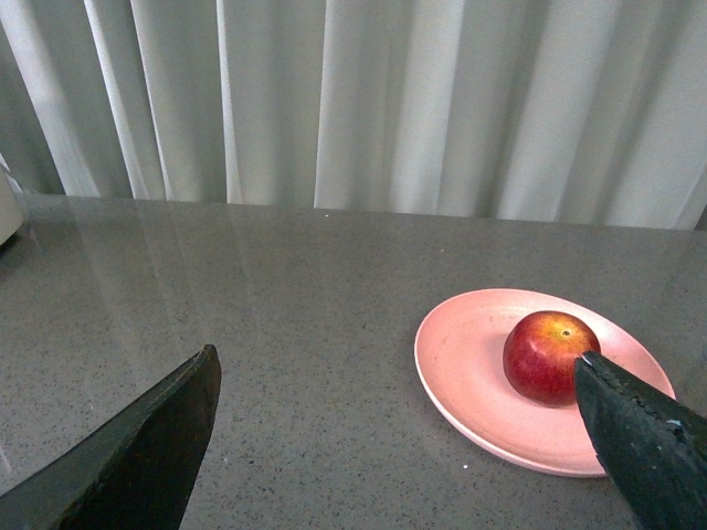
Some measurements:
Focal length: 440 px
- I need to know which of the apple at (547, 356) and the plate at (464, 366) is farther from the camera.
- The plate is farther.
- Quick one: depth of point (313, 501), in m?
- Close to 0.314 m.
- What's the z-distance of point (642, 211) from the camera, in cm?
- 69.0 cm, roughly.
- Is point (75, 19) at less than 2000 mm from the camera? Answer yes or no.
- yes
